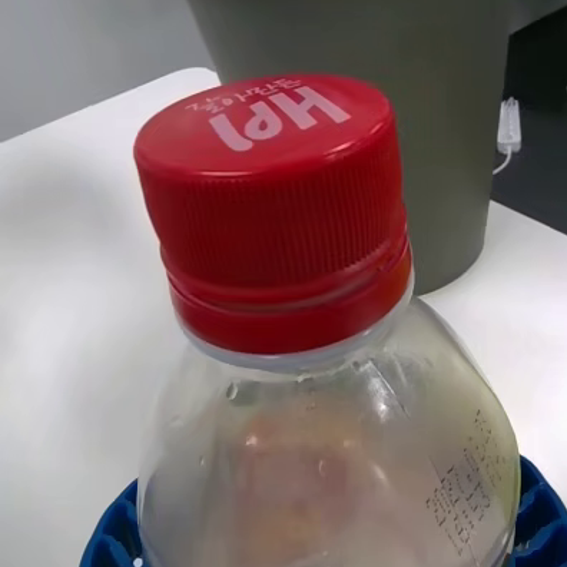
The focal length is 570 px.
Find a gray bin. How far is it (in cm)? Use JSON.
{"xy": [372, 56], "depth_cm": 27.4}
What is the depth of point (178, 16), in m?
1.634
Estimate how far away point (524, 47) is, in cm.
253.9
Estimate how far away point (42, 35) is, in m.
1.442
